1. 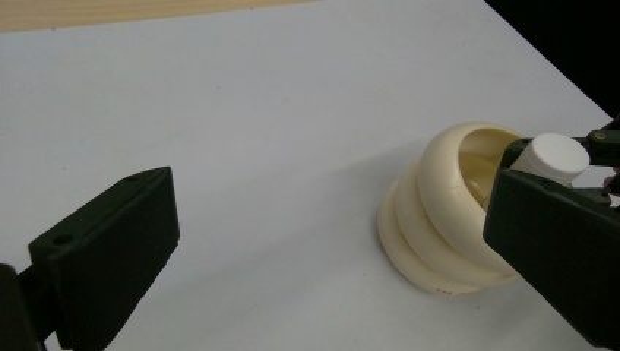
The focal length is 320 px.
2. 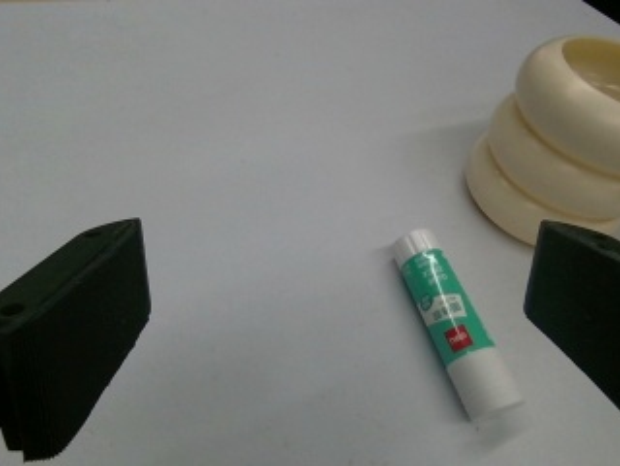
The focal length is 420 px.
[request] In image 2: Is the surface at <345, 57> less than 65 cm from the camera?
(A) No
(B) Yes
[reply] (B) Yes
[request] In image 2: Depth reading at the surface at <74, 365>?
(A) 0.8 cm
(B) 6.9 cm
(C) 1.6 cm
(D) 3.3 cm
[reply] (B) 6.9 cm
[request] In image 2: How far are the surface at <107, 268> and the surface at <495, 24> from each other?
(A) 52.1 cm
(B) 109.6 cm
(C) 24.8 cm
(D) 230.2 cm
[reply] (A) 52.1 cm
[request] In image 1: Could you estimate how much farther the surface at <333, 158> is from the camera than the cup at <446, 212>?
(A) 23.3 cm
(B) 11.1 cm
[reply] (B) 11.1 cm
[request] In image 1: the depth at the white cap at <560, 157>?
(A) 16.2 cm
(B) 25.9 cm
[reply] (A) 16.2 cm
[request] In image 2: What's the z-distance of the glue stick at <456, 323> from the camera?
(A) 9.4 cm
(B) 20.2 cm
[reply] (B) 20.2 cm
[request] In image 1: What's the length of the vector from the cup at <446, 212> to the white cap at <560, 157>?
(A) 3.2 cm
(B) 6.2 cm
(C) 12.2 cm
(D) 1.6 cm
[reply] (B) 6.2 cm
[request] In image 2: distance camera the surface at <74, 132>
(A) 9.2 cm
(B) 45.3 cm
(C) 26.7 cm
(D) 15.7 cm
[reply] (C) 26.7 cm
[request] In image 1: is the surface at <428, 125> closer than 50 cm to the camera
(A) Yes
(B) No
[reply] (A) Yes
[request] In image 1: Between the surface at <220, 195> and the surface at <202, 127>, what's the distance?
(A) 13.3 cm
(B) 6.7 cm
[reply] (B) 6.7 cm
